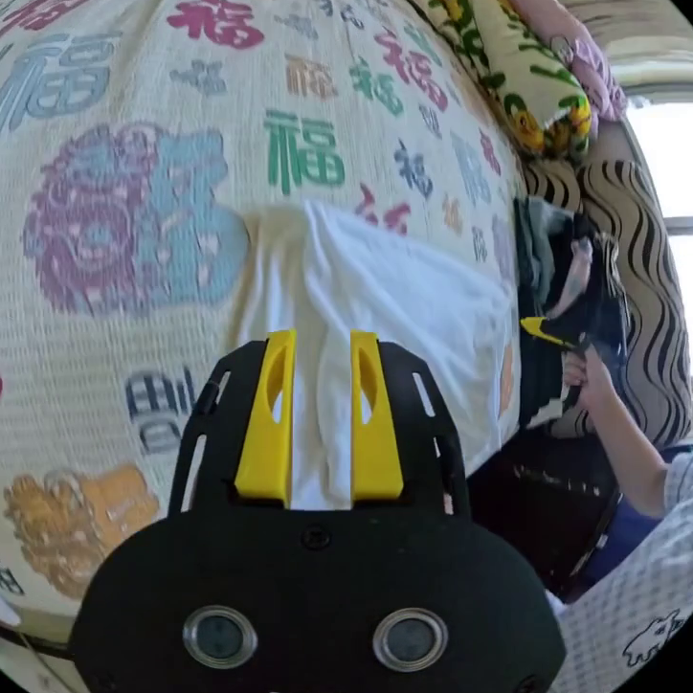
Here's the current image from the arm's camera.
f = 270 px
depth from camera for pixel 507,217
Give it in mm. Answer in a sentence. The estimated depth of pixel 507,217 from the camera is 511 mm.
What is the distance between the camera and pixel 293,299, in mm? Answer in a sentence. The depth at pixel 293,299 is 207 mm.
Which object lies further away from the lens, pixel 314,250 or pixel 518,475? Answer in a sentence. Of pixel 314,250 and pixel 518,475, the one sitting further away is pixel 518,475.
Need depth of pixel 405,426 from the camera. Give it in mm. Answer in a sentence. Pixel 405,426 appears at a camera distance of 79 mm.
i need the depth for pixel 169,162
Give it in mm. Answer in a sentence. In this image, the depth of pixel 169,162 is roughly 139 mm.
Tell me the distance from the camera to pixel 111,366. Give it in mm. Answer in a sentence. From the look of it, pixel 111,366 is 133 mm from the camera.
